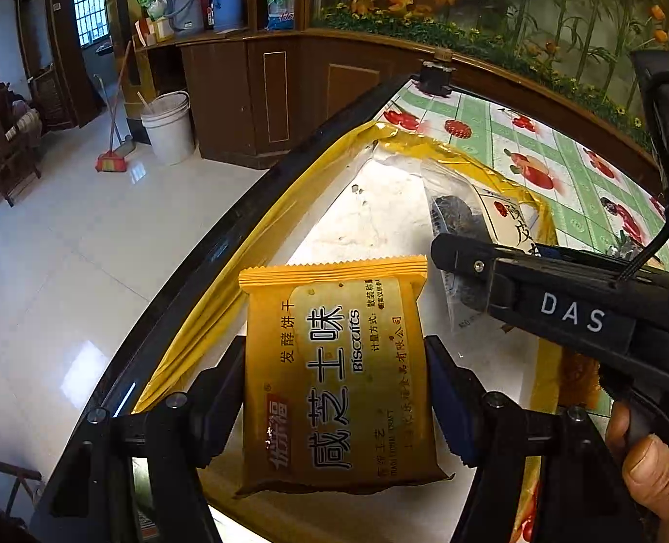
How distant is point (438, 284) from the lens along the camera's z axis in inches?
7.47

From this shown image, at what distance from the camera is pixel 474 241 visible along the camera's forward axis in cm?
11.5

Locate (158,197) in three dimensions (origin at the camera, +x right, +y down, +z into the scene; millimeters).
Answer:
(-939, -389, 1354)

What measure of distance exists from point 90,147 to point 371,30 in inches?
94.35

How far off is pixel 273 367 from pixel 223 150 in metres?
1.62

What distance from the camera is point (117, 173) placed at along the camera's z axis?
1.50 metres

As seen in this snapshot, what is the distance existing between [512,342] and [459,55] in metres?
1.17

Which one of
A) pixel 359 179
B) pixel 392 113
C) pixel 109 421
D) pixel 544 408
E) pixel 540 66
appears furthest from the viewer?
pixel 540 66

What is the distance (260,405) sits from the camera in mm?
91

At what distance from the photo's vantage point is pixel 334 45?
3.206ft

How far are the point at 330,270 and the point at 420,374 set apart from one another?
5.3 centimetres

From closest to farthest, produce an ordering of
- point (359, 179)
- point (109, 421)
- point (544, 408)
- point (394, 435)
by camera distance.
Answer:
point (109, 421) → point (394, 435) → point (544, 408) → point (359, 179)

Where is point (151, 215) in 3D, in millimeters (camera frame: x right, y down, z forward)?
(-920, -277, 1277)

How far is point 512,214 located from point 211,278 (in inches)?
7.10

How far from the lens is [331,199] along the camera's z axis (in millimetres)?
226

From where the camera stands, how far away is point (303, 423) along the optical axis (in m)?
0.09

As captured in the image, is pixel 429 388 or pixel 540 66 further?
pixel 540 66

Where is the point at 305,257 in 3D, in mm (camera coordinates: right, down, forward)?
(-20, -10, 201)

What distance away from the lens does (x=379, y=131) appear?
239mm

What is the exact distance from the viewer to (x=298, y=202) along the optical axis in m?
0.18

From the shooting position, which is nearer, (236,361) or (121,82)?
(236,361)

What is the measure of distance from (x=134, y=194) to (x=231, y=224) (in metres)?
1.61

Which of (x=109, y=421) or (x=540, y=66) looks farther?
(x=540, y=66)
